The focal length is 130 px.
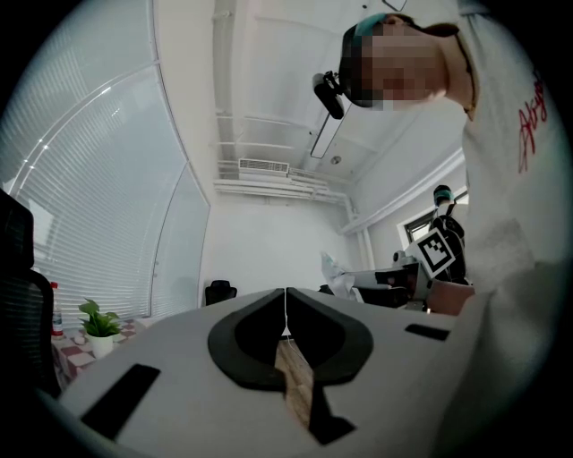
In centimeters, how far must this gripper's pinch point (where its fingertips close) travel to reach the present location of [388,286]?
20.1

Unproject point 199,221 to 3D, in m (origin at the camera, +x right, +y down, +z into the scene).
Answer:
(-1.276, -0.087, 1.811)

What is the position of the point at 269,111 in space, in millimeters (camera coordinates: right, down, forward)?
(-235, -1817, 1718)

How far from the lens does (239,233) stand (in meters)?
2.45

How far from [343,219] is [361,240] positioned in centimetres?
71.7

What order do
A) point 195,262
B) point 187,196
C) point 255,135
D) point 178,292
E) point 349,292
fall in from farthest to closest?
point 255,135
point 195,262
point 187,196
point 178,292
point 349,292

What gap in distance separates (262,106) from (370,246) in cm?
310.4

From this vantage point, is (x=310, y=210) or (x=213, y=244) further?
(x=310, y=210)

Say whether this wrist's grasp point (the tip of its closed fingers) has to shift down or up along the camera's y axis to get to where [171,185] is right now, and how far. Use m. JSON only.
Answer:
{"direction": "up", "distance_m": 0.467}

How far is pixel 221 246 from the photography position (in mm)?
2279

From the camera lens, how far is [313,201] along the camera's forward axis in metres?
3.13

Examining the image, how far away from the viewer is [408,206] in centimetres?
178.9

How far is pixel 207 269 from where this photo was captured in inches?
81.28

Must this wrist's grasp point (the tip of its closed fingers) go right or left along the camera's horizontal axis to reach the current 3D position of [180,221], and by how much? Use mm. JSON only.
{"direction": "left", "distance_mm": 1190}

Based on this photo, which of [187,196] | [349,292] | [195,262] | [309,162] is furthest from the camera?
[309,162]

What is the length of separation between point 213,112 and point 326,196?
8.443 ft

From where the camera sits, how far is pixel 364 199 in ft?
8.24

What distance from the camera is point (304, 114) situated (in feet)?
5.79

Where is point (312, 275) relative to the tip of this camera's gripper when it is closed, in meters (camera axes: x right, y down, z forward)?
(0.500, 0.849, 2.317)

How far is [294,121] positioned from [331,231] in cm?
228.0

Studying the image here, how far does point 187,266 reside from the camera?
1.47 meters

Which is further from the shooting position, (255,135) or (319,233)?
(319,233)

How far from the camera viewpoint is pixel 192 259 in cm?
160.3

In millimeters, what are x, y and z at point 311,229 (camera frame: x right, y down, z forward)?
(552, 47, 2812)

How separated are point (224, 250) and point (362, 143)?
3.18 m

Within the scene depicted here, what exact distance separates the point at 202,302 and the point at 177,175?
74.99 inches
